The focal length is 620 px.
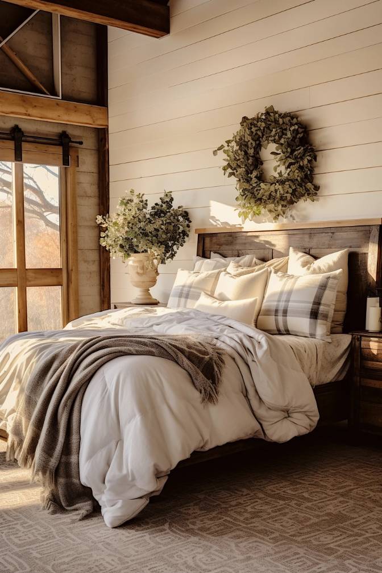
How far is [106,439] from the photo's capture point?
9.11 ft

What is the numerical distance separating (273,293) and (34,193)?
3.10 metres

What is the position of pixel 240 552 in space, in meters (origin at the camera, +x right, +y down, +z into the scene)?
(0.20, 1.07, 2.49)

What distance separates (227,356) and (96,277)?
3609 mm

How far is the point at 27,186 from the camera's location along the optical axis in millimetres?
6133

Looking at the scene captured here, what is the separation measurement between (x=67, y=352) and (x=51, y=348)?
0.20 metres

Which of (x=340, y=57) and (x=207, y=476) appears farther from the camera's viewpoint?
(x=340, y=57)

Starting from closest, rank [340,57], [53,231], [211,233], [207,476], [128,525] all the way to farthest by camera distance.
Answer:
[128,525] < [207,476] < [340,57] < [211,233] < [53,231]

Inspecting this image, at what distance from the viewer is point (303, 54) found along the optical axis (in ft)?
15.2

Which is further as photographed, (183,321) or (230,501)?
(183,321)

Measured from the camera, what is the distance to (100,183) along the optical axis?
6652mm

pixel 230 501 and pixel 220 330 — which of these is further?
pixel 220 330

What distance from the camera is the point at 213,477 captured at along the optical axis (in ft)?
11.2

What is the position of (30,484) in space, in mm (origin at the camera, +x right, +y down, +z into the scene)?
(-848, 1044, 3283)

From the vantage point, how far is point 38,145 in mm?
6152

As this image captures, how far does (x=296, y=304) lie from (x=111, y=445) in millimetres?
1707

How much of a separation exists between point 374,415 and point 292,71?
8.61ft

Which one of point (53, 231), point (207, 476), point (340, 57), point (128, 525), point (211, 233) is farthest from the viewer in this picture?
point (53, 231)

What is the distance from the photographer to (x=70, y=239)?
253 inches

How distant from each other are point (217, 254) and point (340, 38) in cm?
190

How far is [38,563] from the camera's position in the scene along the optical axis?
2.38 metres

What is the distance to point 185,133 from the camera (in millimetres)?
5723

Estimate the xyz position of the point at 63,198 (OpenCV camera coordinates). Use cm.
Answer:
(-131, -91, 639)
